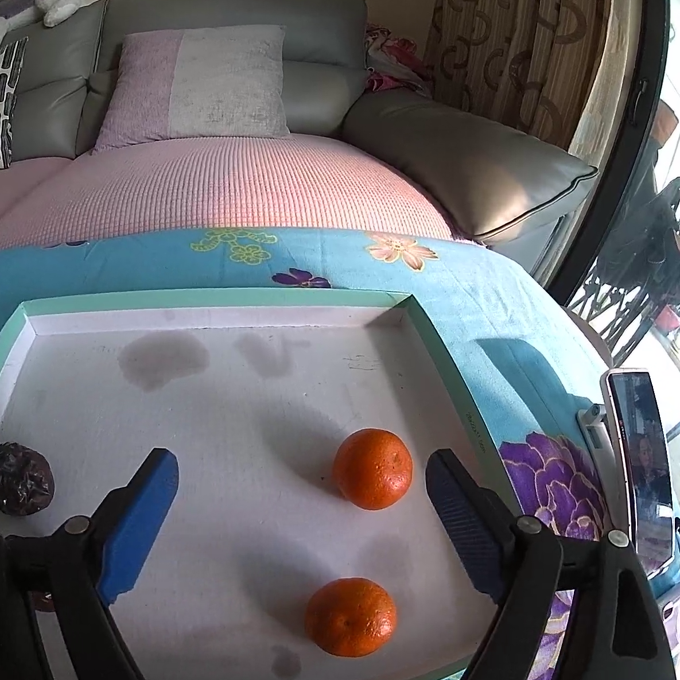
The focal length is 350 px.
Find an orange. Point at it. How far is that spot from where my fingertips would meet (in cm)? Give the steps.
Where the fingertips would meet: at (302, 455), depth ≈ 12.9 cm
Orange: at (373, 464), depth ≈ 14.9 cm
Forward = object depth − fingertip depth = 14.9 − 12.9 = 2.0 cm
Right of the fingertips ≈ 3.2 cm
Down from the fingertips ≈ 1.1 cm
Distance = √(forward² + right² + down²) = √(2.0² + 3.2² + 1.1²) = 3.9 cm
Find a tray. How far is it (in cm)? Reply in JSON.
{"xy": [251, 384], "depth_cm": 21.0}
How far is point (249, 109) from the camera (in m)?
0.57
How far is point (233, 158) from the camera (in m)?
0.47
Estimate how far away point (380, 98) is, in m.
0.71
